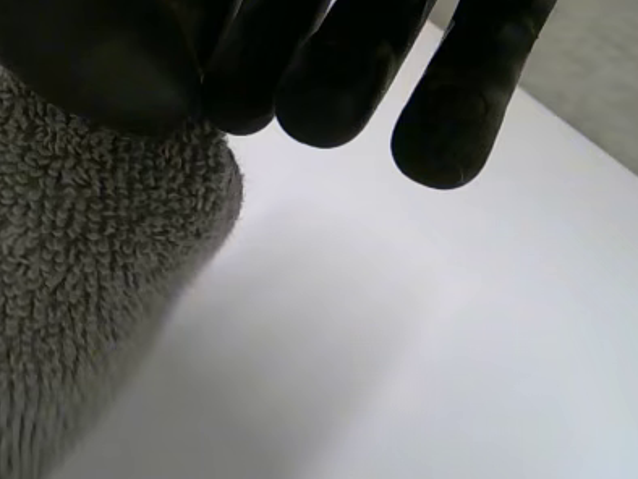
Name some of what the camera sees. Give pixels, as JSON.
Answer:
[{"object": "towel", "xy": [4, 292]}]

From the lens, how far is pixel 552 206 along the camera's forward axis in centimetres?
54.6

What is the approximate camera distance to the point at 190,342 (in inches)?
12.88

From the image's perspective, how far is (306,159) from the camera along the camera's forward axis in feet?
1.463

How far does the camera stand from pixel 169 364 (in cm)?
31.6

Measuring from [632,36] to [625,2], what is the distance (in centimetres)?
3.2

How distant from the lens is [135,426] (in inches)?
11.54

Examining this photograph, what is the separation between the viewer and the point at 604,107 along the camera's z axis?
652 millimetres

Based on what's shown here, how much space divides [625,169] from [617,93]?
75 mm

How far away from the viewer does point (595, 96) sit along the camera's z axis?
2.138ft

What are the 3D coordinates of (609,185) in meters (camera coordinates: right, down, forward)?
(0.264, -0.051, 0.615)

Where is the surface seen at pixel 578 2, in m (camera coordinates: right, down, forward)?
(0.248, -0.228, 0.626)

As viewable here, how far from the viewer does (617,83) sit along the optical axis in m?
0.638
